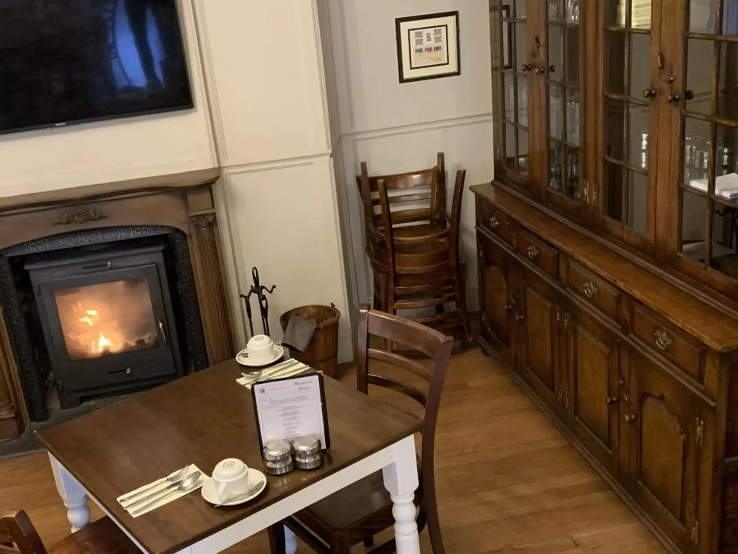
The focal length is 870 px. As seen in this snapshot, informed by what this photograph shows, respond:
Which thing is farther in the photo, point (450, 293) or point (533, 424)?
point (450, 293)

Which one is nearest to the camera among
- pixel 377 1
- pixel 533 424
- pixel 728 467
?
pixel 728 467

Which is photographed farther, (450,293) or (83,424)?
(450,293)

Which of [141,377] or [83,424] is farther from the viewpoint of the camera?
[141,377]

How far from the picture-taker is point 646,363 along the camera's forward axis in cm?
271

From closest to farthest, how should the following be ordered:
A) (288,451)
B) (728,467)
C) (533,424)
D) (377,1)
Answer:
(288,451), (728,467), (533,424), (377,1)

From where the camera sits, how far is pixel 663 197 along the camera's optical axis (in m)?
2.73

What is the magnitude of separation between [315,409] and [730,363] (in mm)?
1108

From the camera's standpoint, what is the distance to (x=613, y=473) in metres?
3.09

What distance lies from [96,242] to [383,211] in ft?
4.42

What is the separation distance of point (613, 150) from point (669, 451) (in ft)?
3.44

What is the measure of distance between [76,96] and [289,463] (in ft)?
7.73

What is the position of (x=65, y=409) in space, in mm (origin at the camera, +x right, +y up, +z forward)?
(-1457, -634, 4070)

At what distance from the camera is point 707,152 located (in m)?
2.51

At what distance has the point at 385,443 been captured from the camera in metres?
2.16

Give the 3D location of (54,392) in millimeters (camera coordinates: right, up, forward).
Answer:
(-1574, -575, 4243)

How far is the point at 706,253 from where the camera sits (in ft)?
8.40

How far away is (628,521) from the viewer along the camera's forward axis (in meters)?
2.98

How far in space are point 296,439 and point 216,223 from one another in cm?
197

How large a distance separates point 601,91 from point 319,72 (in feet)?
4.47

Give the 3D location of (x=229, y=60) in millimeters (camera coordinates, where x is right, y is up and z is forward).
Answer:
(-618, 951, 3835)

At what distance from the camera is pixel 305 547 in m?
3.01

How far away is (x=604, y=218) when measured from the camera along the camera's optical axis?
10.3ft
